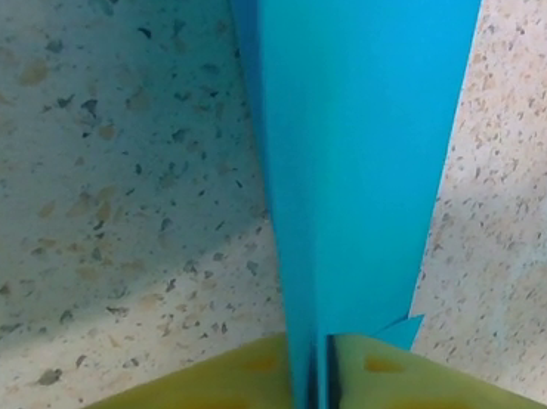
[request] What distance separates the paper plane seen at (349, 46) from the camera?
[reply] ~0.108 m.
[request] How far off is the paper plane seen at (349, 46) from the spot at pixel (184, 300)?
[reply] ~0.059 m.
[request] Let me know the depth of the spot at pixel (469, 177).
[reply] ~0.159 m.
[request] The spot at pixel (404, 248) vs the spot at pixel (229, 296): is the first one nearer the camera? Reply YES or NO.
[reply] NO.
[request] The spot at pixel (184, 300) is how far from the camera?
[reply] ~0.117 m.
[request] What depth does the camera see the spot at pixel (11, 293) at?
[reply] ~0.095 m.
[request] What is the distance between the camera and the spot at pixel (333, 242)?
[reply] ~0.130 m.
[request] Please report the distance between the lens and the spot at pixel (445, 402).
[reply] ~0.070 m.
